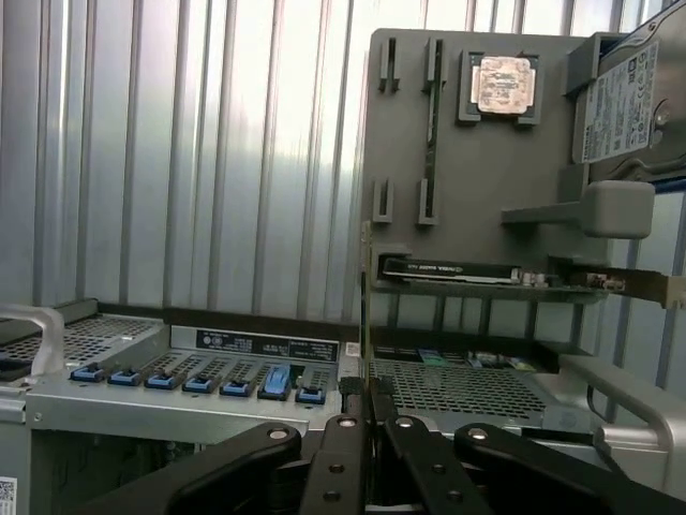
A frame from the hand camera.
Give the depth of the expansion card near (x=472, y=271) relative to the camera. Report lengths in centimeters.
around 28.1 centimeters
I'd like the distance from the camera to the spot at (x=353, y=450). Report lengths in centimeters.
around 9.4 centimeters
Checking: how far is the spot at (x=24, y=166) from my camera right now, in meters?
around 0.363 meters
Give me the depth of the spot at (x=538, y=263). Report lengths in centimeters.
around 34.9 centimeters
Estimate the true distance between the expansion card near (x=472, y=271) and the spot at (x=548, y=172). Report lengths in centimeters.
around 13.2 centimeters
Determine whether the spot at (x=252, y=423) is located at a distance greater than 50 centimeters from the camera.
no
